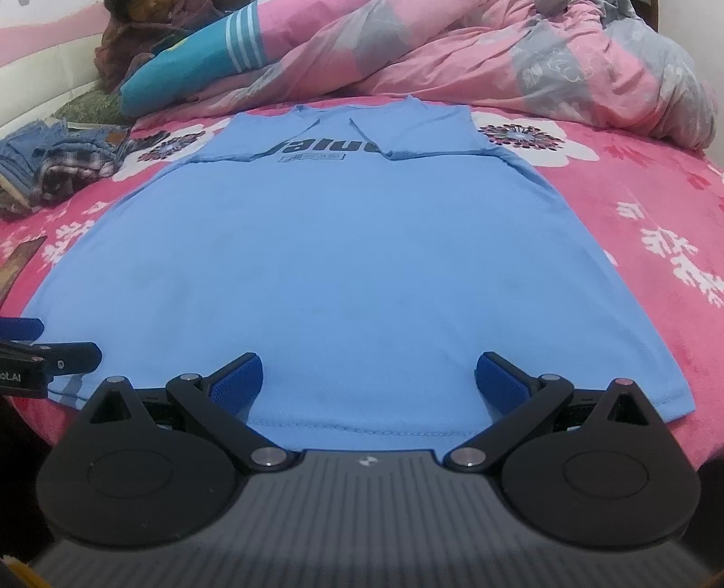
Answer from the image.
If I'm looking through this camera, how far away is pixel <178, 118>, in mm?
The estimated depth of pixel <178, 118> from the camera is 663 mm.
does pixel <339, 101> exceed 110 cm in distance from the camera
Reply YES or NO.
NO
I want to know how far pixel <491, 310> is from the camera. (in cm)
The z-distance from the camera to pixel <491, 310> is 17.0 cm.
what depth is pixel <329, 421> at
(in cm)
The distance between the lens and pixel <329, 421> is 12.8 cm.
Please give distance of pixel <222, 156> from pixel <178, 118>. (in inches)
Pixel <178, 118> lies at a distance from pixel <222, 156> of about 17.3 in.
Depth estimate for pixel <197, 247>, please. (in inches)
Pixel <197, 247> is at a depth of 9.3 in.
